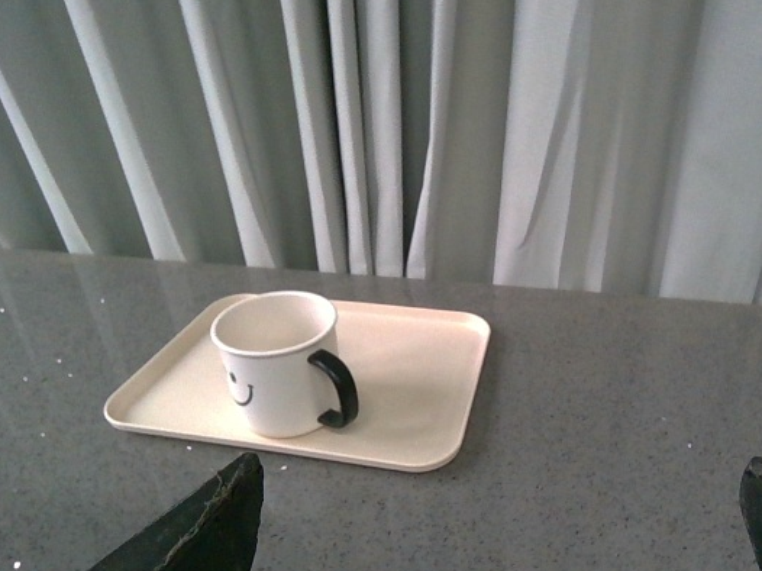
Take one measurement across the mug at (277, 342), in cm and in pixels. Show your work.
Physical size ≈ 12.2 cm
Opposite edges: (265, 293), (302, 433)
Apparent size = sqrt((302 - 265)^2 + (433 - 293)^2) = 145 px
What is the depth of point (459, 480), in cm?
42.6
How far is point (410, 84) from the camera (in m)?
0.589
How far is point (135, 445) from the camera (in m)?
0.463
